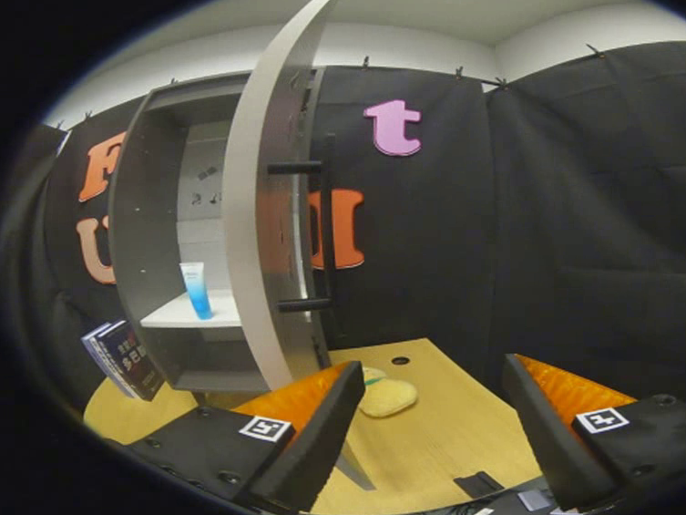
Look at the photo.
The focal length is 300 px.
Q1. How far apart, point to point, are the wooden table seen at <441, 452> and the point at <385, 445>?
A1. Best guess: 11.3 cm.

Q2. Measure the point at <367, 463> to the point at <290, 460>, straight line.
A2. Best guess: 52.4 cm.

Q3. How far is the wooden table seen at <441, 452> from where the picture was taken?
A3. It's 44.5 cm away.

Q4. Which one is deeper in the image, the point at <294, 396> or the point at <385, 445>?
A4. That's the point at <385, 445>.

Q5. Measure the straight-line distance from the point at <201, 174> to the point at <294, 396>.
A5. About 86.0 cm.

Q6. How far from the camera would you say the point at <290, 460> is?
A6. 6.6 cm.

Q7. How far away from the viewer does the point at <339, 225> sit?
A7. I'd say 101.5 cm.

